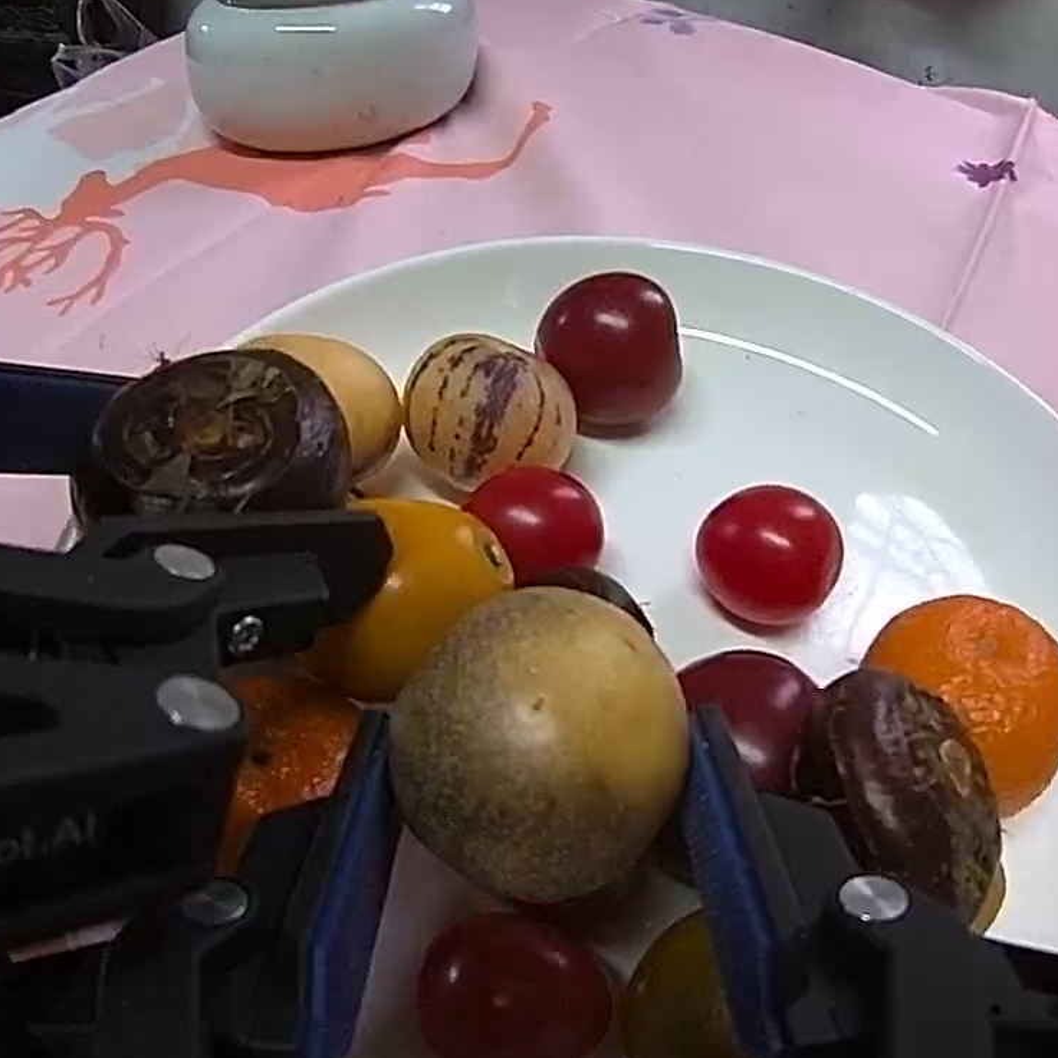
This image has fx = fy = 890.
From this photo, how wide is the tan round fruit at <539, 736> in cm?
3.6 centimetres
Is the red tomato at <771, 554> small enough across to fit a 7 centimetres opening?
Yes
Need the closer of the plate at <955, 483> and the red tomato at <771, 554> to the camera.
The red tomato
